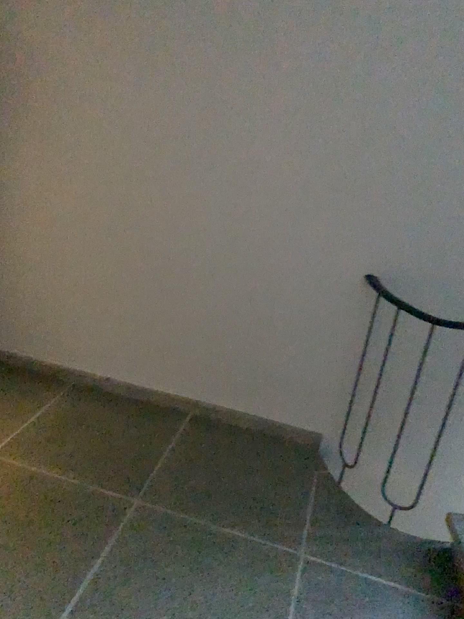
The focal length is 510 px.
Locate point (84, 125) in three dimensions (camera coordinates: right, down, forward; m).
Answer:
(-0.67, -0.80, 2.34)

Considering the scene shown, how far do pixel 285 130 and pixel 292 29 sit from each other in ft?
1.23

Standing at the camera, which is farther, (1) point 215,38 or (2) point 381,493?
(2) point 381,493

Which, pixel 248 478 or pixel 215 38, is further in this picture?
pixel 248 478

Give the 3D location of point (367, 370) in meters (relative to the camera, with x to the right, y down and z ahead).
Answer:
(0.63, 0.31, 2.37)

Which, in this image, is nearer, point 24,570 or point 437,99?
point 24,570

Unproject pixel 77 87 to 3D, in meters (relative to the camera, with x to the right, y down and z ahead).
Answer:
(-0.69, -0.96, 2.29)

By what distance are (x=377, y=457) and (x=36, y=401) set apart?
67.5 inches

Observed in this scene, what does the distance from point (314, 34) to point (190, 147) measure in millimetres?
666

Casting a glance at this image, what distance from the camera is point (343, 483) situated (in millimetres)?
2584

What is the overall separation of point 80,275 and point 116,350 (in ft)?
1.41

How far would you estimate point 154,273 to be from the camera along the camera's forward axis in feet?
8.18

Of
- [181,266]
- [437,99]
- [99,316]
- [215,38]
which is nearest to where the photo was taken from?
[437,99]

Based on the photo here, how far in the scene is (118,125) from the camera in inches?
90.3

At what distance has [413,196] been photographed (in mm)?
2076

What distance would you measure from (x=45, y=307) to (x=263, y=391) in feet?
4.02

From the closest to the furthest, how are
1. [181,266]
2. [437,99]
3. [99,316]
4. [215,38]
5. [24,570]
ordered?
[24,570]
[437,99]
[215,38]
[181,266]
[99,316]

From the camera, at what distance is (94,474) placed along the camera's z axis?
2.17 meters

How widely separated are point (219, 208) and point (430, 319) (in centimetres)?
104

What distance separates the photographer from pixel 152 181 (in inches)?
92.1

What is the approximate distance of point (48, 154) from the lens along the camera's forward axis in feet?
7.98

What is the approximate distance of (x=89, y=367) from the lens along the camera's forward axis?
9.05 ft

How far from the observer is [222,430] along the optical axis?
8.44ft
